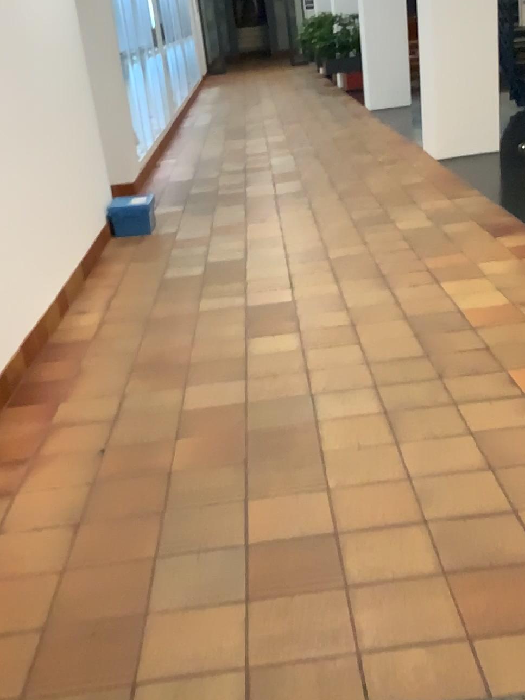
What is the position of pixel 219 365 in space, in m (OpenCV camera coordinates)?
(-0.19, 0.06, 3.71)

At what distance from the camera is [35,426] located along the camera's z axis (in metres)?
3.35

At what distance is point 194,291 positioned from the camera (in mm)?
4756

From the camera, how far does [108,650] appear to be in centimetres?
207

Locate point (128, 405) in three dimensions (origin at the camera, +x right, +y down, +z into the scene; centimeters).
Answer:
(-52, 22, 343)

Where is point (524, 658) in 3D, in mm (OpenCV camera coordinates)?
(566, 668, 1847)

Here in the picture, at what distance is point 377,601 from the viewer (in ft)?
6.86

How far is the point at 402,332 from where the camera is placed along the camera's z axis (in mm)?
3796

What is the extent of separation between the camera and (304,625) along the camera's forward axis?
6.71 feet

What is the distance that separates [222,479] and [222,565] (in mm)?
482

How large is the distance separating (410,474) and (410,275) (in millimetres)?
2081

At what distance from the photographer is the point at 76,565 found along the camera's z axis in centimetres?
243

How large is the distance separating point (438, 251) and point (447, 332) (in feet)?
4.25

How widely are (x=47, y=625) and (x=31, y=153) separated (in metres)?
2.88

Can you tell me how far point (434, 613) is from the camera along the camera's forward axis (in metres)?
2.02

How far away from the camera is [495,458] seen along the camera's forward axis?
8.74 feet
